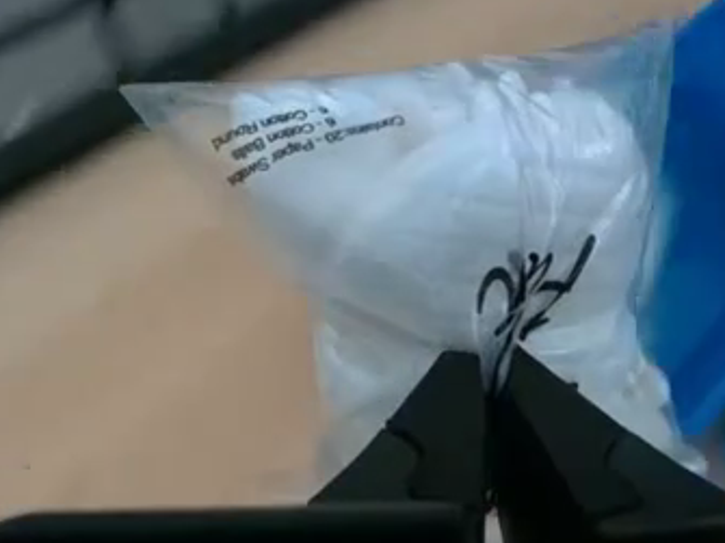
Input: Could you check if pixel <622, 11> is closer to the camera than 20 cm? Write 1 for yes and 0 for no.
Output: 0
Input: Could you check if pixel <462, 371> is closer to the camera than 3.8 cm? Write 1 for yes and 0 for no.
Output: 0
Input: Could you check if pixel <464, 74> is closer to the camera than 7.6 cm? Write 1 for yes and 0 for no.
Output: 0
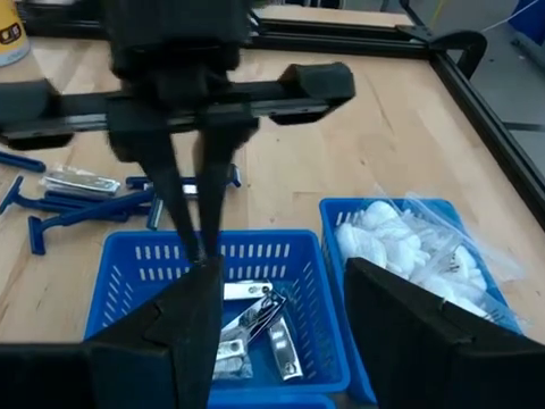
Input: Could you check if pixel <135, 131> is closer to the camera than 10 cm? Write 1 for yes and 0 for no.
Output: 0
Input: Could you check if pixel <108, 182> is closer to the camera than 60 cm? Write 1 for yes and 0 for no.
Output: 1
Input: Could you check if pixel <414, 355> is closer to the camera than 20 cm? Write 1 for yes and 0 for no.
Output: 1
